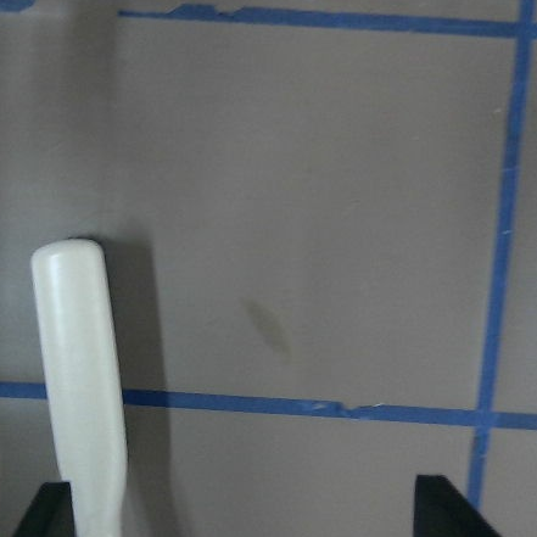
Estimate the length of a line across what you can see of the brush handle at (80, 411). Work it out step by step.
Actual size ≈ 4.1 cm
Edges: (52, 415), (122, 406)
Size in the image = √((122 - 52)² + (415 - 406)²) = 71 px
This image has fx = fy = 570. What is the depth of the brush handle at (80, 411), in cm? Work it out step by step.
Depth = focal length · actual size / size in the image = 570 · 4.1 / 71 = 32.9 cm
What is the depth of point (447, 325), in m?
0.379
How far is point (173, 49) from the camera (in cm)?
37.6
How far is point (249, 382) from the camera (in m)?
0.382
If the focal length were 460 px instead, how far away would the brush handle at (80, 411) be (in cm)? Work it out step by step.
Depth = focal length · actual size / size in the image = 460 · 4.1 / 71 = 26.6 cm
